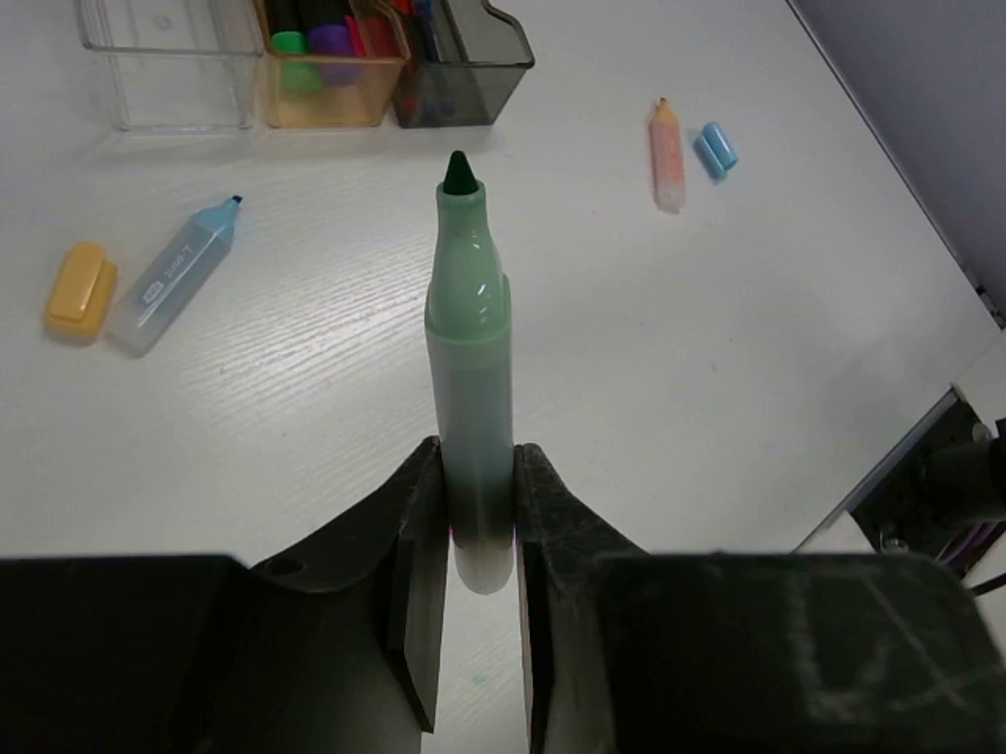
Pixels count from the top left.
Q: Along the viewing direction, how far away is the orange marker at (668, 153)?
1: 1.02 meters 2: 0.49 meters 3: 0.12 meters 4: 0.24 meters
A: 2
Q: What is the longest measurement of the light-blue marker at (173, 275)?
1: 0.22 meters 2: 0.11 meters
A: 2
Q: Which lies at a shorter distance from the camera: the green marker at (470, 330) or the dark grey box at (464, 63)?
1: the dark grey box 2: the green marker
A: 2
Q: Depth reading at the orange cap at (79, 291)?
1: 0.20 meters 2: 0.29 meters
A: 2
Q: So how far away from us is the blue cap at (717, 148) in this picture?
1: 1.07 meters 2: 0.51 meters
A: 2
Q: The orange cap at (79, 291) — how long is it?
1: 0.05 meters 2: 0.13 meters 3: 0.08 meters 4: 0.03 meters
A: 1
